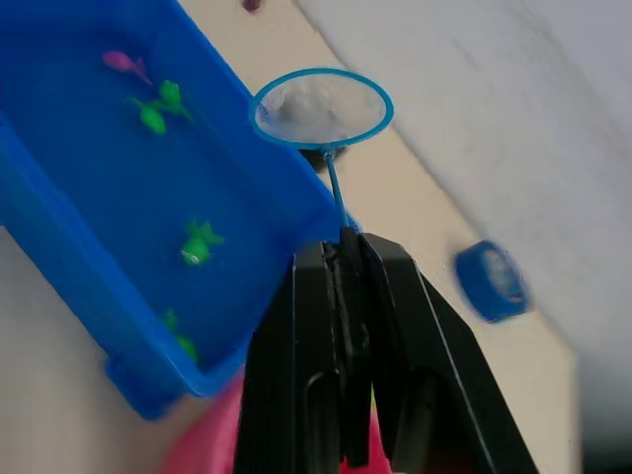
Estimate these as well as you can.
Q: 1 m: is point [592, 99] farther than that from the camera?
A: no
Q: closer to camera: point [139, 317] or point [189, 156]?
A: point [139, 317]
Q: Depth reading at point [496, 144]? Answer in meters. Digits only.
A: 0.638
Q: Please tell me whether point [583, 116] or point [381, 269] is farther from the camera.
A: point [583, 116]
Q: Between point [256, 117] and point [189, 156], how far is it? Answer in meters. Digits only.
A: 0.121
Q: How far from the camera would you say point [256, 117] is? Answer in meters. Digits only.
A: 0.205
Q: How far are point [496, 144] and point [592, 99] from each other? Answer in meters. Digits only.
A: 0.141
